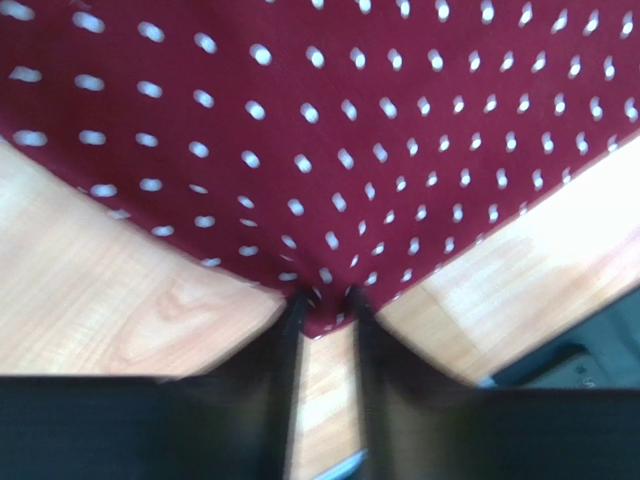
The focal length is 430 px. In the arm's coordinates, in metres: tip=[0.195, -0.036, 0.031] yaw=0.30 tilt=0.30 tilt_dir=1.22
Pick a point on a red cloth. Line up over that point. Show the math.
Red cloth: pixel (45, 64)
Going straight down, the gripper lands at: (320, 266)
Gap right in the image ≈ -0.072 m
Gap up in the image ≈ 0.075 m
Image right, in the arm's axes = (cos(yaw), sin(yaw)) = (cos(0.30), sin(0.30)) = (0.955, 0.296)
Image up, in the arm's axes = (-sin(yaw), cos(yaw)) = (-0.296, 0.955)
Move = gap right × image right + gap up × image up = -0.072 × (0.955, 0.296) + 0.075 × (-0.296, 0.955) = (-0.091, 0.050) m
Goal = tip + move = (0.195, -0.036) + (-0.091, 0.050) = (0.104, 0.014) m
Distance to move = √((-0.091)² + 0.050²) = 0.104 m
Lined up already (within 0.02 m)? 0.104 ≥ 0.02, so no
